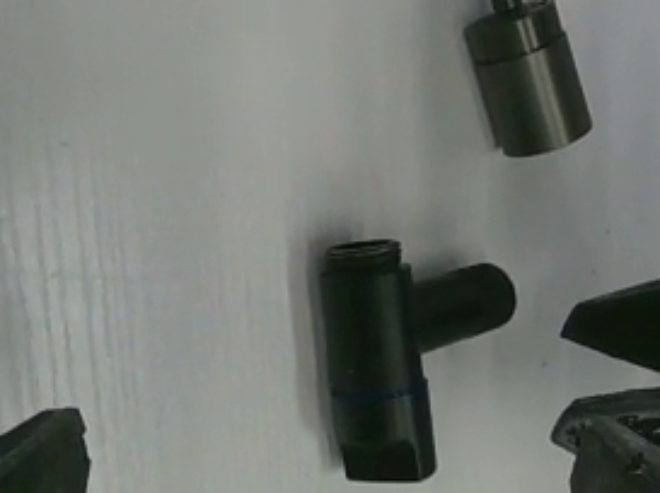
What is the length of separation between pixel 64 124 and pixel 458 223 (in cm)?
12.7

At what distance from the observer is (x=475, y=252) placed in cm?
29.2

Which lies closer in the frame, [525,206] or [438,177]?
[438,177]

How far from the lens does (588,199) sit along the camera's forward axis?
12.92 inches

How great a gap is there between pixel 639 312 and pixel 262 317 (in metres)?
0.116

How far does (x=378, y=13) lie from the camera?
0.864 feet

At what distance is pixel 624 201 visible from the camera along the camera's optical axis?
0.342 m

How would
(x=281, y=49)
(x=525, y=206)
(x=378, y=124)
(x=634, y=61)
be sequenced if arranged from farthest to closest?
(x=634, y=61), (x=525, y=206), (x=378, y=124), (x=281, y=49)

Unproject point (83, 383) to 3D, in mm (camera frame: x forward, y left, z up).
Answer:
(210, 56, -31)

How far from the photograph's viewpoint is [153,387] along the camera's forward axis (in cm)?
22.2

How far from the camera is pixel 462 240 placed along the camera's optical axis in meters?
0.289

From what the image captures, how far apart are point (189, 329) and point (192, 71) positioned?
0.061m

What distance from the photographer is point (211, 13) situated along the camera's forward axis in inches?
9.03

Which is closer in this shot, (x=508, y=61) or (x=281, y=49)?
(x=281, y=49)

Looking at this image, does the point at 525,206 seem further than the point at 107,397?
Yes

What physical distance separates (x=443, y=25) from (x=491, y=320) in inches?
3.41

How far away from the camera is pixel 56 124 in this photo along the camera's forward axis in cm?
20.5

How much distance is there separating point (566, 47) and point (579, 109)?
1.8cm

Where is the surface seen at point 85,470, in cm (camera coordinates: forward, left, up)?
(15.2, 4.0, -3.7)

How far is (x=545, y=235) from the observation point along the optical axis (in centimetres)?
31.4

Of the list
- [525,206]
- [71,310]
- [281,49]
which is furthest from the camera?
[525,206]

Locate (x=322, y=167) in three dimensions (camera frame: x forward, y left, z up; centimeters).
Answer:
(25.2, 0.2, 2.0)

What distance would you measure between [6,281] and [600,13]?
22.3cm
